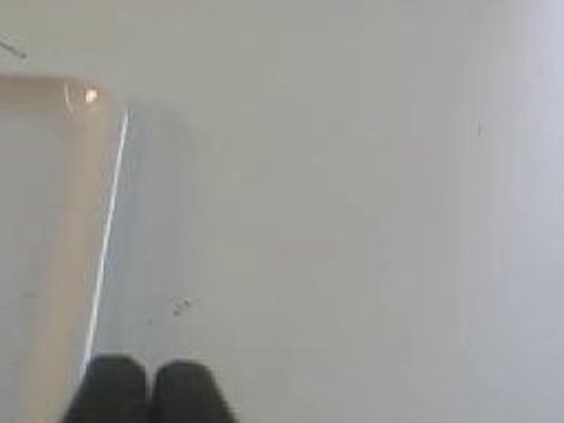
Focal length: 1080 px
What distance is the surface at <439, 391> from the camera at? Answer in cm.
34.2 cm

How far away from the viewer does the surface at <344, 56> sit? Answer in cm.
48.5 cm

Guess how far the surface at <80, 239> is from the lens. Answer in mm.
374 mm

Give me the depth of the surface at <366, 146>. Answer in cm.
43.4 cm

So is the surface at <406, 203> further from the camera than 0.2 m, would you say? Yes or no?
yes

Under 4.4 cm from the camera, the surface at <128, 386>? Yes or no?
no

